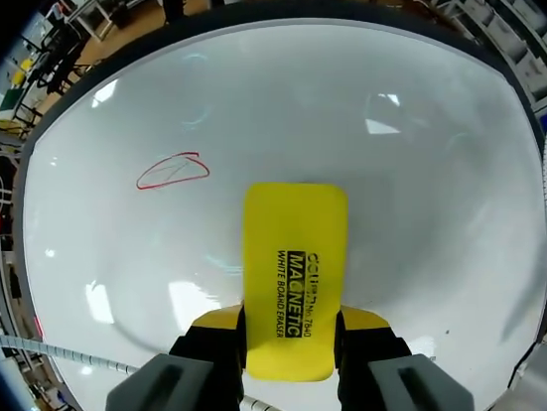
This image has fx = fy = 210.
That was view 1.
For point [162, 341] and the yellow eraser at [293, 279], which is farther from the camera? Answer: point [162, 341]
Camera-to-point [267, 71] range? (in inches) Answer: roughly 5.4 in
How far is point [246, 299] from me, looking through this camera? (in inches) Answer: roughly 3.4 in
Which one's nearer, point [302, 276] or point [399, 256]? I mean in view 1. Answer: point [302, 276]
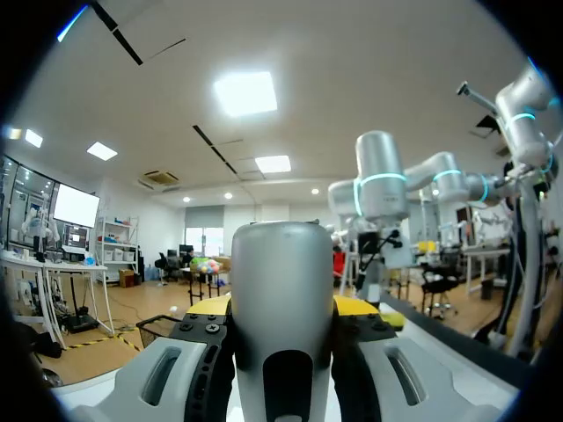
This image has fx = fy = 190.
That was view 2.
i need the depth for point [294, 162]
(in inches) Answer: roughly 137.0 in
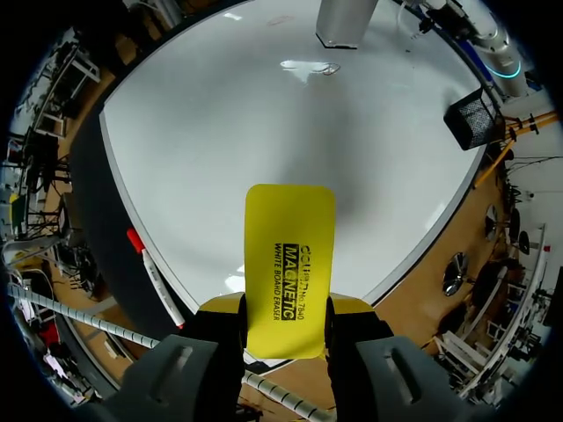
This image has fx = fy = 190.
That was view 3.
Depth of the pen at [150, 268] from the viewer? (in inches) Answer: roughly 7.6 in
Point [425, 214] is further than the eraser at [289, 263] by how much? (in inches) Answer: roughly 4.3 in
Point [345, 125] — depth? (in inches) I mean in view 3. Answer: roughly 7.7 in
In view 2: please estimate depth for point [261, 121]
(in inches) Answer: roughly 87.7 in
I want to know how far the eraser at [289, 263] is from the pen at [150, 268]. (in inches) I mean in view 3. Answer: roughly 8.5 in
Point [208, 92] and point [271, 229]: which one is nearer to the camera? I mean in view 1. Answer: point [271, 229]
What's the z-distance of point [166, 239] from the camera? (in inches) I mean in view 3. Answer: roughly 7.7 in
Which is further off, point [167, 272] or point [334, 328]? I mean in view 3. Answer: point [167, 272]
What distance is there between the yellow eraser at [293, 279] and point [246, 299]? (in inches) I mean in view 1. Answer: roughly 0.9 in
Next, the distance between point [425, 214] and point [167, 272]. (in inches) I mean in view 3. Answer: roughly 13.8 in
